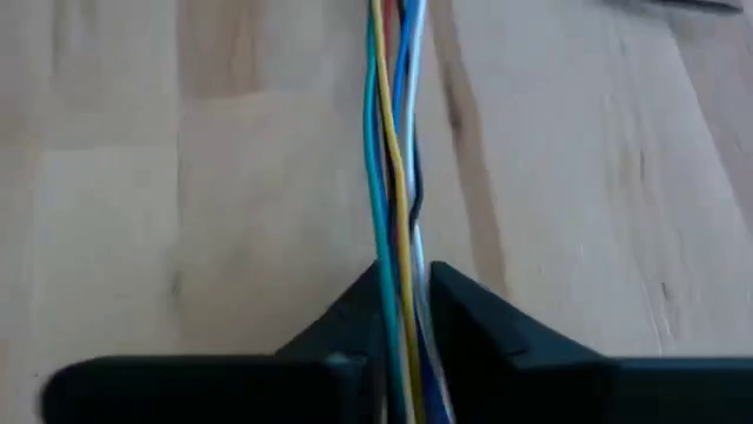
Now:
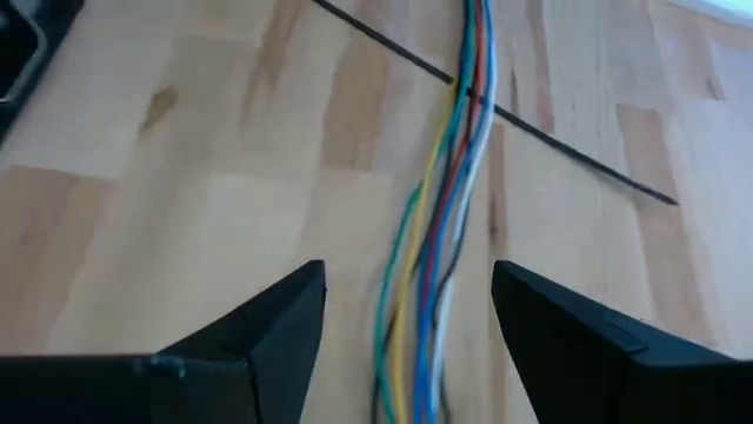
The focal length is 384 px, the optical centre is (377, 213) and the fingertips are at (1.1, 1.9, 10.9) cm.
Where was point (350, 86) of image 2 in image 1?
out of view
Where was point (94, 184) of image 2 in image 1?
out of view
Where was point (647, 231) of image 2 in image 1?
[694, 61]
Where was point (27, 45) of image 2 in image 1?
out of view
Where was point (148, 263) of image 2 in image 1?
out of view
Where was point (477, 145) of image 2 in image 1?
[413, 10]
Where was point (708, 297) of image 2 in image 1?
out of view
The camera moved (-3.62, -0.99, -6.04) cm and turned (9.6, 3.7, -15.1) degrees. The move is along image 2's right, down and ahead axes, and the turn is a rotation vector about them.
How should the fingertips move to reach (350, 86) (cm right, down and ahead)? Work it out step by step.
Match in image 1: out of view, so can't triangulate
Estimated depth ≈ 21.7 cm
Right of the camera = (x − centre x) × depth / focal length = (350 − 377) × 21.7 / 384 = -1.5 cm
Down from the camera = (y − centre y) × depth / focal length = (86 − 213) × 21.7 / 384 = -7.2 cm
Offset = (right, down, depth) − fingertips = (-1.5, -7.2, 21.7) − (1.1, 1.9, 10.9) = (-2.6, -9.1, 10.8) cm
Between the fingers? no
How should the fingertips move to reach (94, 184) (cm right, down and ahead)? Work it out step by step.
Match in image 1: out of view, so can't triangulate
Estimated depth ≈ 17.4 cm
Right of the camera ≈ -13.0 cm
Down from the camera ≈ -1.3 cm
Offset = (right, down, depth) − fingertips = (-13.0, -1.3, 17.4) − (1.1, 1.9, 10.9) = (-14.1, -3.2, 6.5) cm
Between the fingers? no
